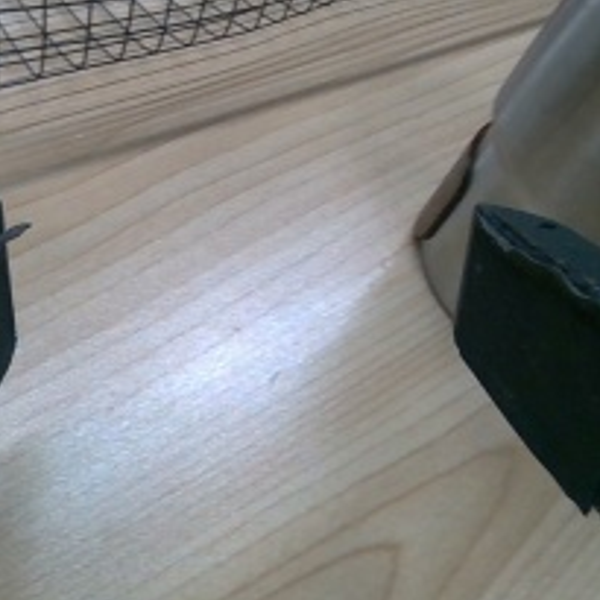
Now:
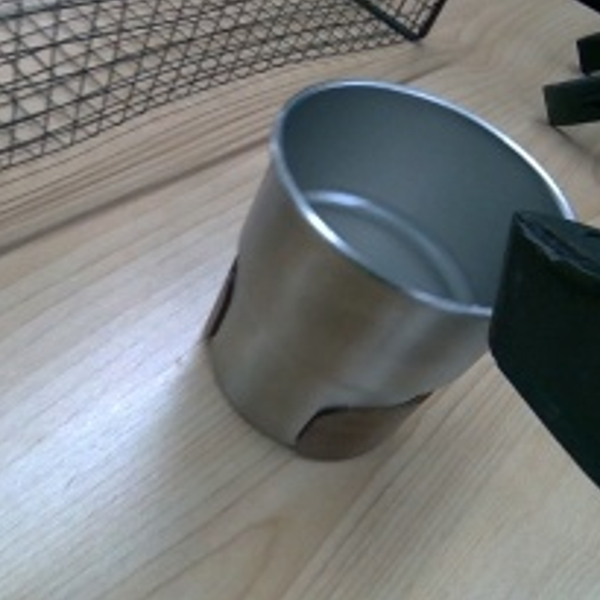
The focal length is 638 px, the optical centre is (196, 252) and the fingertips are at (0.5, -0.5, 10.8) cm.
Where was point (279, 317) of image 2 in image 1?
[561, 189]
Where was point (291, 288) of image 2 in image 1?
[595, 144]
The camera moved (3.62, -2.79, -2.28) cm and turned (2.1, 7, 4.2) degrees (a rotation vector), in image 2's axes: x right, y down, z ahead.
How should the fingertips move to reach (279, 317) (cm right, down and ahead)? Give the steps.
Same point in image 1: (561, 189)
Lens distortion: small
With the camera's turn undone = (561, 189) rotated by (-2.1, -7, -4.2) degrees = (459, 193)
Disparity in x = 459 − 279 = 180 px
Pixels from centre = 459 − 196 = 263 px
Depth = (focal length × move right − pixels from centre × move ahead) ÷ disparity = (638 × 3.62 − 263 × (-2.28)) ÷ 180 = (2309.56 − (-599.64)) ÷ 180 = 2909.2 ÷ 180 = 16.2 cm
Right of the camera = (x − centre x) × depth ÷ focal length = (279 − 196) × 16.2 ÷ 638 = 2.1 cm
Down from the camera = (y − centre y) × depth ÷ focal length = (317 − 252) × 16.2 ÷ 638 = 1.7 cm
Offset = (right, down, depth) − fingertips = (2.1, 1.7, 16.2) − (0.5, -0.5, 10.8) = (1.6, 2.2, 5.4) cm
Between the fingers? no
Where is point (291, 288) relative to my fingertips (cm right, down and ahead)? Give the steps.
Same point in image 1: (595, 144)
Lens distortion: small
With the camera's turn undone = (595, 144) rotated by (-2.1, -7, -4.2) degrees = (485, 150)
Disparity in x = 485 − 291 = 194 px
Pixels from centre = 485 − 196 = 289 px
Depth = (focal length × move right − pixels from centre × move ahead) ÷ disparity = (638 × 3.62 − 289 × (-2.28)) ÷ 194 = (2309.56 − (-658.92)) ÷ 194 = 2968.48 ÷ 194 = 15.3 cm
Right of the camera = (x − centre x) × depth ÷ focal length = (291 − 196) × 15.3 ÷ 638 = 2.3 cm
Down from the camera = (y − centre y) × depth ÷ focal length = (288 − 252) × 15.3 ÷ 638 = 0.9 cm
Offset = (right, down, depth) − fingertips = (2.3, 0.9, 15.3) − (0.5, -0.5, 10.8) = (1.8, 1.4, 4.5) cm
Between the fingers? no
